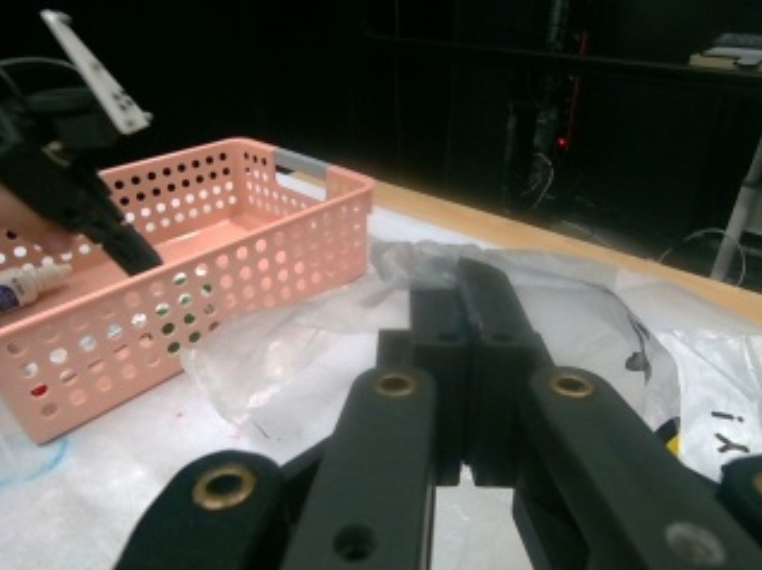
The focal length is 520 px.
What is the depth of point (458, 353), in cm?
8.3
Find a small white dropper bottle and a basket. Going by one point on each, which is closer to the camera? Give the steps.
Small white dropper bottle: pixel (8, 290), depth ≈ 39.9 cm
Basket: pixel (257, 245), depth ≈ 35.7 cm
Comparison: 35.7 < 39.9
Answer: basket
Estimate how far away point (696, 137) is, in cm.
161.0
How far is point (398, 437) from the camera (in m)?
0.062
